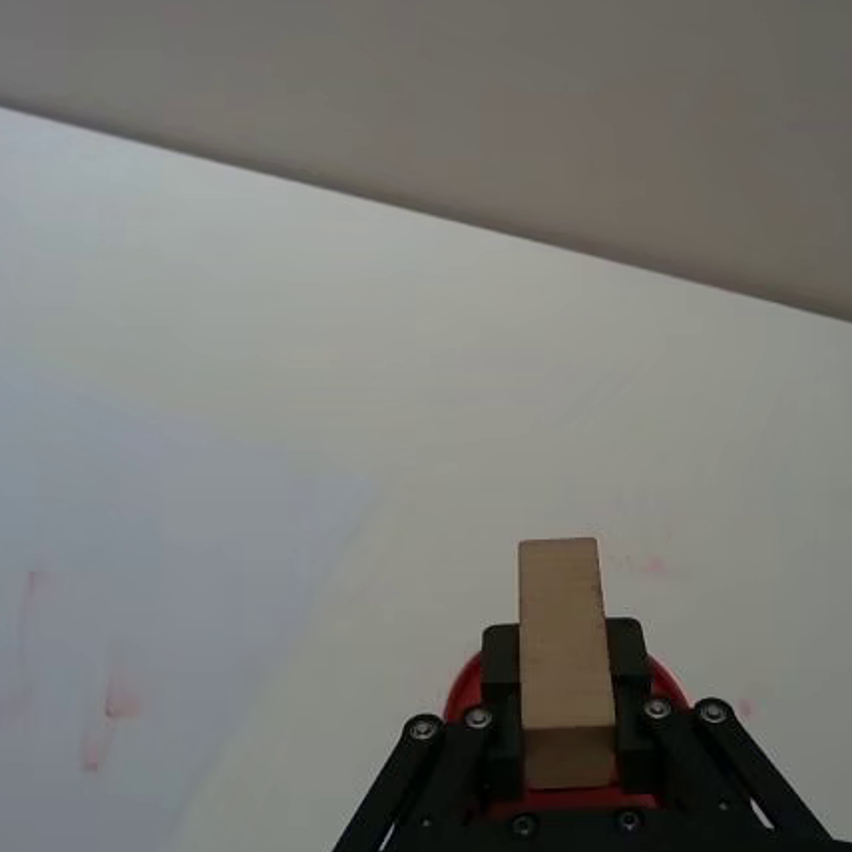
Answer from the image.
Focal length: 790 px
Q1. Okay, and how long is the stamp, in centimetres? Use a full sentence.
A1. At its longest, the stamp measures roughly 5.1 cm.

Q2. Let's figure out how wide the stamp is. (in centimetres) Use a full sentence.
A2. To fit around the stamp, the fingers should spread 1.8 cm.

